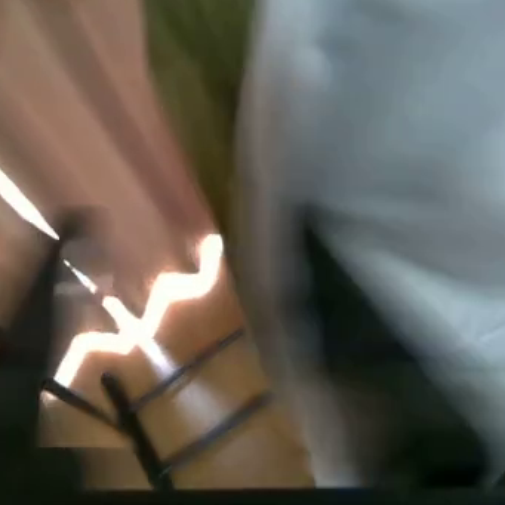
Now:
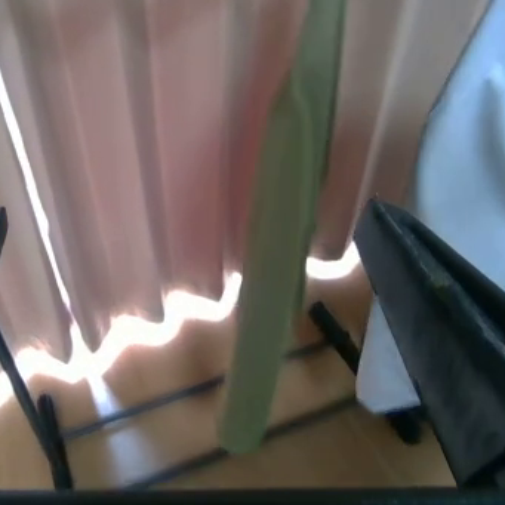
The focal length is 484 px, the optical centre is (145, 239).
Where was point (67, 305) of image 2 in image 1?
[95, 292]
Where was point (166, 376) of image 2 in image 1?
[212, 324]
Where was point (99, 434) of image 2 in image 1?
[166, 397]
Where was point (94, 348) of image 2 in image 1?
[139, 315]
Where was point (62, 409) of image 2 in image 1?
[125, 382]
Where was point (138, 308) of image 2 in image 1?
[168, 268]
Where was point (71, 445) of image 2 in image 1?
[141, 412]
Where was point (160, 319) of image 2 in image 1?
[193, 270]
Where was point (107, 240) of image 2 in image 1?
[107, 215]
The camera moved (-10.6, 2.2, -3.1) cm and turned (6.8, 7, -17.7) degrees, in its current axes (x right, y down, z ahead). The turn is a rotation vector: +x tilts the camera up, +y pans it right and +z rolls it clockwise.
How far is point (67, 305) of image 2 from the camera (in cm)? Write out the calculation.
Match in image 1: (95, 292)
Lens distortion: small
With the camera's turn undone = (95, 292) rotated by (-6.8, -7, 17.7) degrees = (10, 324)
Disparity in x = 10 − 67 = -57 px
Pixels from centre = 10 − 145 = -135 px
Depth = (focal length × move right − pixels from centre × move ahead) ÷ disparity = (484 × (-10.6) − (-135) × (-3.1)) ÷ (-57) = (-5130.4 − 418.5) ÷ (-57) = -5548.9 ÷ (-57) = 97.3 cm
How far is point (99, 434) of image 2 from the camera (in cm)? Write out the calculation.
Match in image 1: (166, 397)
Lens distortion: small
With the camera's turn undone = (166, 397) rotated by (-6.8, -7, 17.7) degrees = (46, 454)
Disparity in x = 46 − 99 = -53 px
Pixels from centre = 46 − 145 = -99 px
Depth = (focal length × move right − pixels from centre × move ahead) ÷ disparity = (484 × (-10.6) − (-99) × (-3.1)) ÷ (-53) = (-5130.4 − 306.9) ÷ (-53) = -5437.3 ÷ (-53) = 102.6 cm
